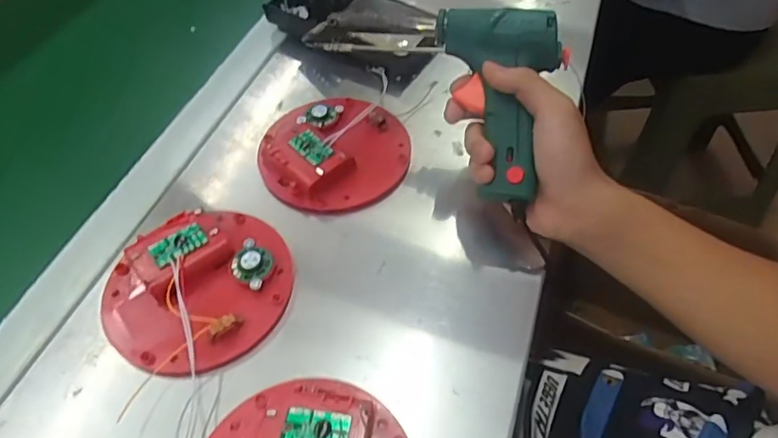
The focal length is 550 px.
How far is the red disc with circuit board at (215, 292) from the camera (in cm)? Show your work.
Edges: (102, 294), (292, 294)
Real size ~ 12.7 cm
Apparent size = 292 - 102 = 190 px
Distance = focal length * real size / apparent size = 550 * 12.7 / 190 = 36.8 cm
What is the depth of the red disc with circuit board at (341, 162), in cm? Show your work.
Edges: (257, 155), (411, 155)
Real size ~ 12.4 cm
Apparent size = 411 - 257 = 154 px
Distance = focal length * real size / apparent size = 550 * 12.4 / 154 = 44.3 cm
